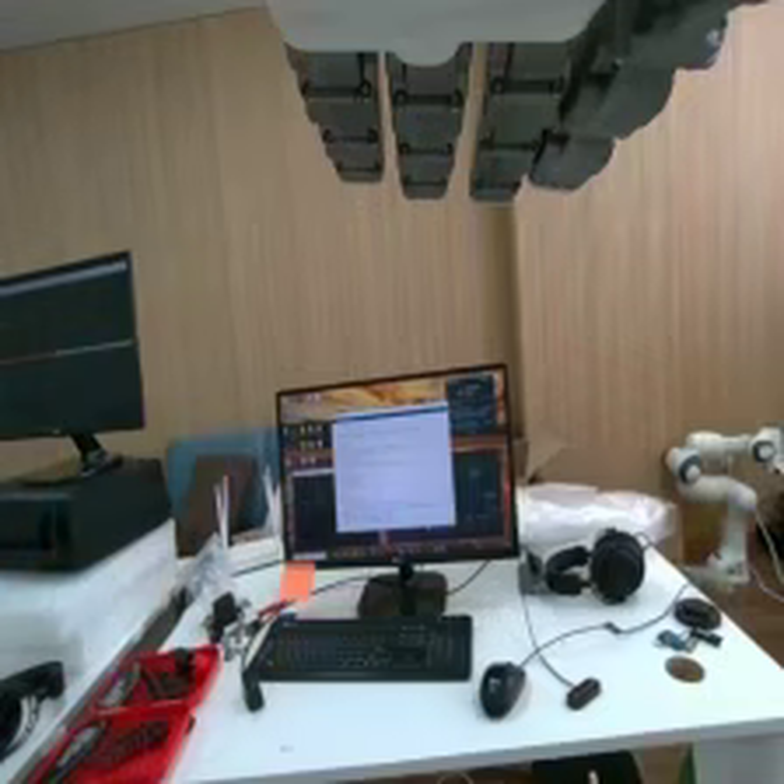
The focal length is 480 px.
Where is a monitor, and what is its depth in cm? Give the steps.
Pixel: (407, 470)
Edge pixels: (285, 496), (512, 483)
Apparent span = sqrt((512 - 285)^2 + (496 - 483)^2) = 227 px
True span ≈ 51.6 cm
Distance = focal length * true span / apparent span = 480 * 51.6 / 227 = 109.1 cm
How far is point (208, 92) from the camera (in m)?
2.622
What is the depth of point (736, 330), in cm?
249.8
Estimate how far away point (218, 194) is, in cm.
265.4
